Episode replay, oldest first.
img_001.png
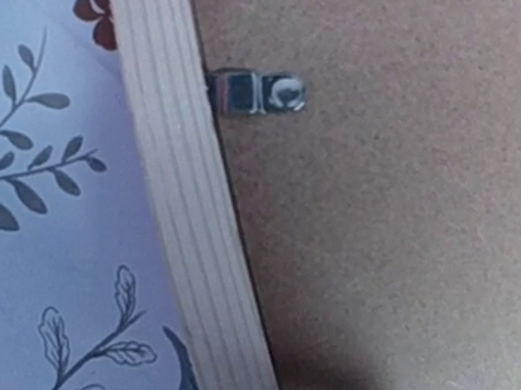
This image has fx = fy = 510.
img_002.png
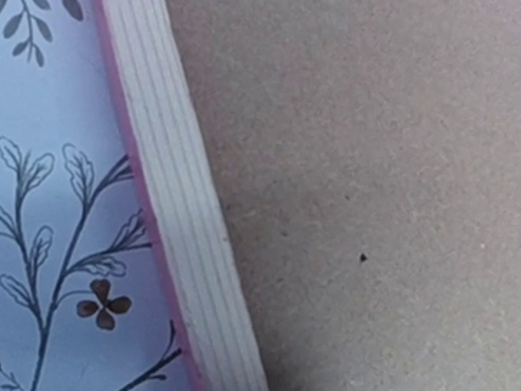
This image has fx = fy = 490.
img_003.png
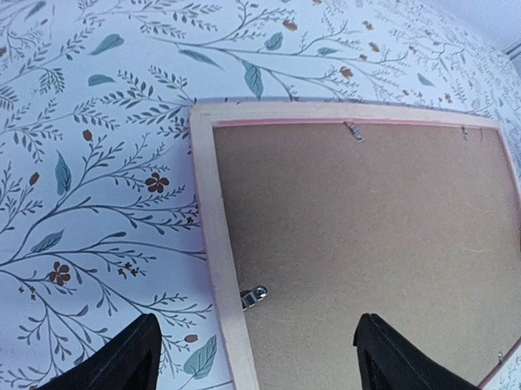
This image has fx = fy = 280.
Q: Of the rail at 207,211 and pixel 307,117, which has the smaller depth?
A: The rail at 207,211.
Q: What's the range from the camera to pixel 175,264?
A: 6.5 inches.
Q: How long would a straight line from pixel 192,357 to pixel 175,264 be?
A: 2.4 inches.
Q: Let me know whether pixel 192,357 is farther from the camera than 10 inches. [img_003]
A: Nope.
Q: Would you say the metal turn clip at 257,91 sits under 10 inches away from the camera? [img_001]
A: Yep.
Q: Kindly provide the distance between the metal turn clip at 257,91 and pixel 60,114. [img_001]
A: 1.7 inches.
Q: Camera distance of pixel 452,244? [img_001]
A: 4.3 inches.
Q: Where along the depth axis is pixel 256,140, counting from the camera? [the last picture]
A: 7.9 inches.
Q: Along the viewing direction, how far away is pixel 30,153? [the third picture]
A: 6.0 inches.
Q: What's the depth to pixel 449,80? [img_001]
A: 4.3 inches.
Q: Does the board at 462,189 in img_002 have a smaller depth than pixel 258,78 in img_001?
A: Nope.
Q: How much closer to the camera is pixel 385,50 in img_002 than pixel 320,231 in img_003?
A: 2.0 inches.
